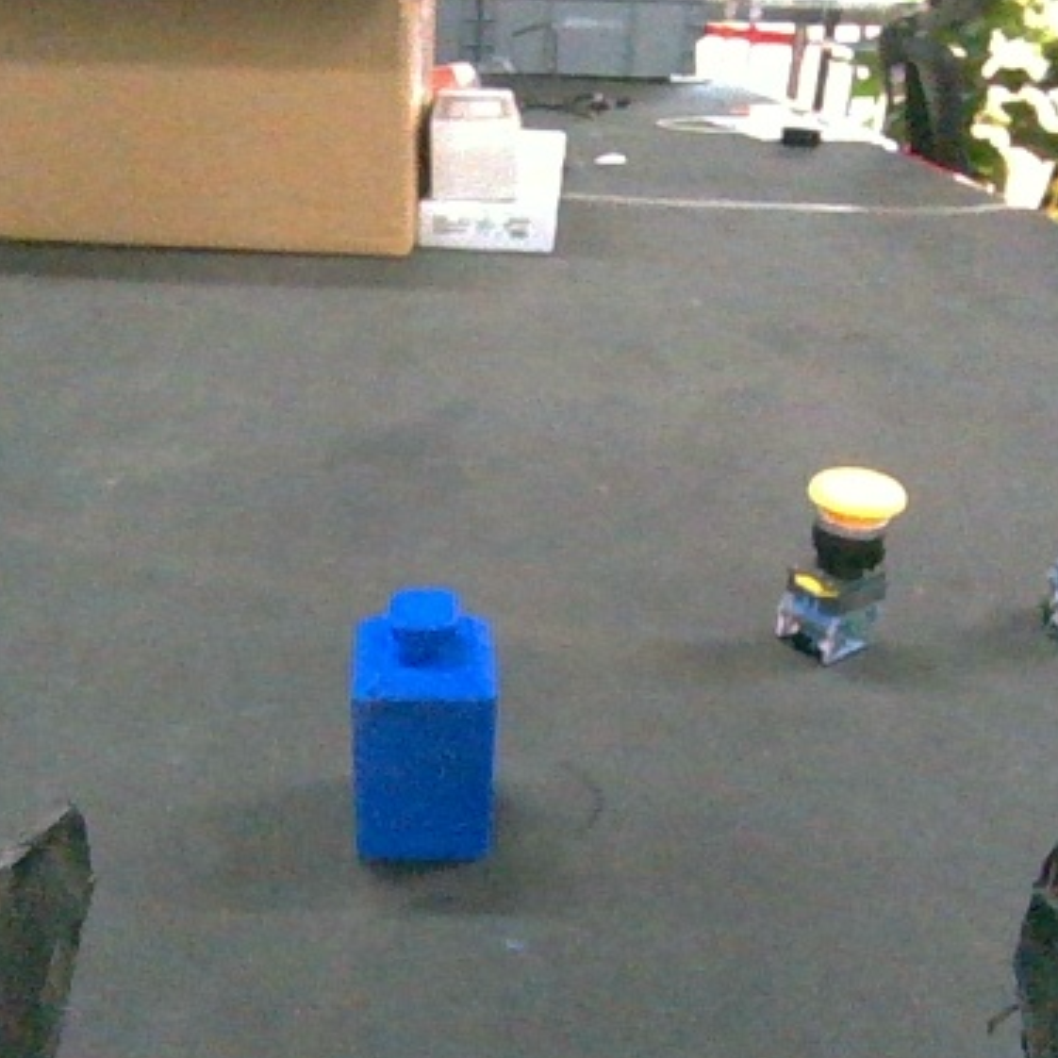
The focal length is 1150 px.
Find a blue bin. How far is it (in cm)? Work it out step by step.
Location: (422, 657)
Endpoints: (424, 589), (424, 861)
Apparent size = 861 - 589 = 272 px
Real size ≈ 9.6 cm
Depth = focal length · real size / apparent size = 1150 · 9.6 / 272 = 40.6 cm
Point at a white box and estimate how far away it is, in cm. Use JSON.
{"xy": [485, 227], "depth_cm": 117.2}
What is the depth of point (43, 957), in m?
0.092
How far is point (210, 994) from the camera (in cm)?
34.9
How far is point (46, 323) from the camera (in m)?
0.932
